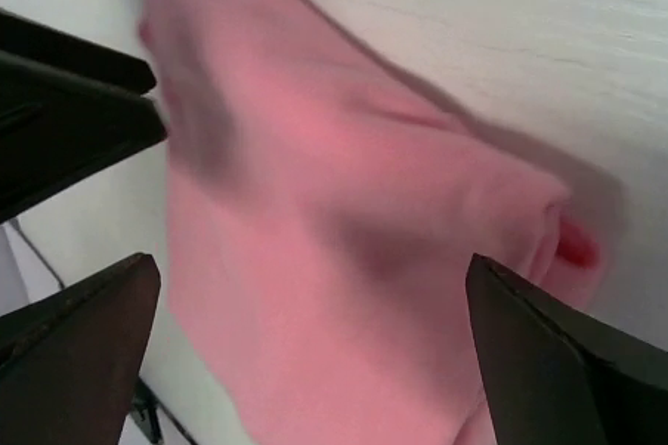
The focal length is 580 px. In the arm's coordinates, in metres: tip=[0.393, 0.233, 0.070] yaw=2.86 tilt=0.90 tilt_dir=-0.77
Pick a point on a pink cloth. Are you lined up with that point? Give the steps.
Pink cloth: at (333, 203)
Spot straight below the gripper: (404, 221)
Error right in the picture ≈ -0.026 m
Error up in the picture ≈ -0.003 m
Picture right, in the arm's axes = (cos(yaw), sin(yaw)) = (cos(2.86), sin(2.86)) = (-0.961, 0.278)
Picture up, in the arm's axes = (-sin(yaw), cos(yaw)) = (-0.278, -0.961)
Move = error right × picture right + error up × picture up = -0.026 × (-0.961, 0.278) + (-0.003) × (-0.278, -0.961) = (0.026, -0.004) m
Goal = tip + move = (0.393, 0.233) + (0.026, -0.004) = (0.419, 0.229) m
Length of the move = √(0.026² + (-0.004)²) = 0.026 m
Lined up (within 0.02 m)? 0.026 ≥ 0.02, so no
